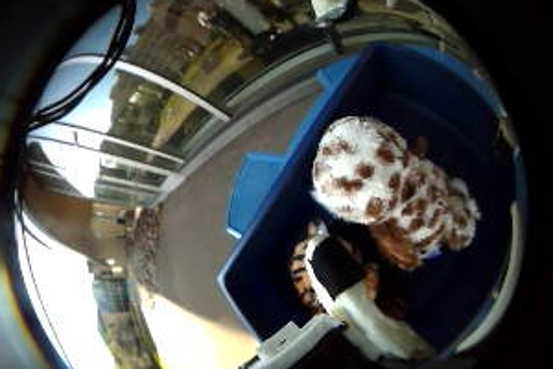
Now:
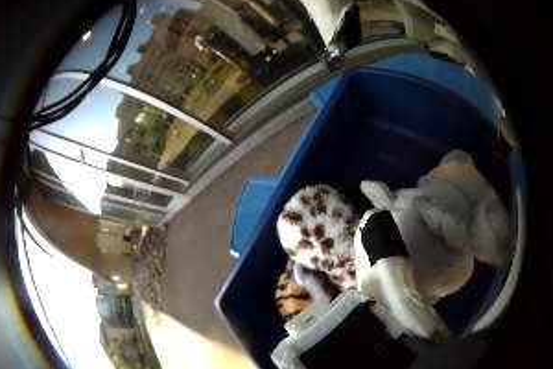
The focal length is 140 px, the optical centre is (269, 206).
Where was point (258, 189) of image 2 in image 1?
[259, 165]
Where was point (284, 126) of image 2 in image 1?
[286, 104]
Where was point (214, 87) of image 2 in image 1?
[213, 65]
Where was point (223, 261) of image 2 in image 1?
[222, 239]
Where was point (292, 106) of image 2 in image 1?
[295, 84]
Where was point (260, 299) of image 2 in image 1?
[269, 274]
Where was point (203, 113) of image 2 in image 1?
[202, 89]
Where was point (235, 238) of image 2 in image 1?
[233, 217]
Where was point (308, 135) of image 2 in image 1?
[336, 92]
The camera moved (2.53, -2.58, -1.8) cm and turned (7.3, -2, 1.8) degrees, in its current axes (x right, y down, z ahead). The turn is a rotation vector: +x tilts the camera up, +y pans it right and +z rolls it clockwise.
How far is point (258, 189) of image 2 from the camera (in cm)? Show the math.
In image 1: (259, 165)
Lens distortion: small
With the camera's turn undone = (259, 165) rotated by (-7.3, 2, -1.8) degrees = (263, 184)
Parallax in x = 263 - 258 = 5 px, too small to triangulate
Depth by eye: about 74.4 cm
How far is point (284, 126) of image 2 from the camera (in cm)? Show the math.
In image 1: (286, 104)
Lens distortion: too large to triangulate
Depth by eye: about 128.1 cm
